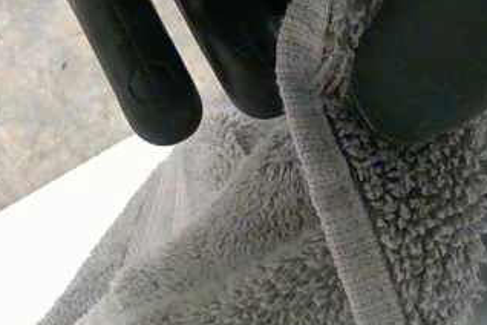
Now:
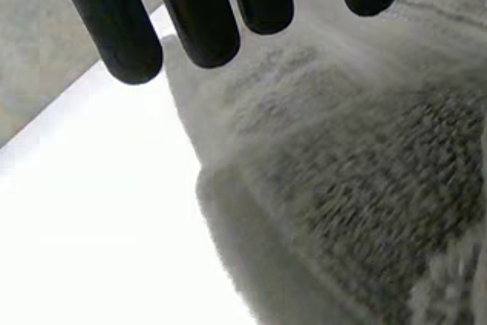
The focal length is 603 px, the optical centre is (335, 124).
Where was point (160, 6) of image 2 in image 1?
[57, 179]
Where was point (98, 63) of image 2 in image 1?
out of view
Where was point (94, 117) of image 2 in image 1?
out of view
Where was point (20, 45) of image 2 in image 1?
out of view
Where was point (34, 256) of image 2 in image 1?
out of view
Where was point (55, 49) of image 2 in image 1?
out of view
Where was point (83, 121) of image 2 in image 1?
out of view
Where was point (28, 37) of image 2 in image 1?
out of view
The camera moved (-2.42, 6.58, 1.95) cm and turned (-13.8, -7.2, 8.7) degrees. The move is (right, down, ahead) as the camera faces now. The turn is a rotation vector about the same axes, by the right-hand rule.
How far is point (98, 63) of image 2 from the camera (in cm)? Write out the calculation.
In image 1: out of view, so can't triangulate
Depth by eye ≈ 63.1 cm
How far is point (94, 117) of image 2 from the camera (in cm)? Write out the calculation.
In image 1: out of view, so can't triangulate
Depth by eye ≈ 49.7 cm
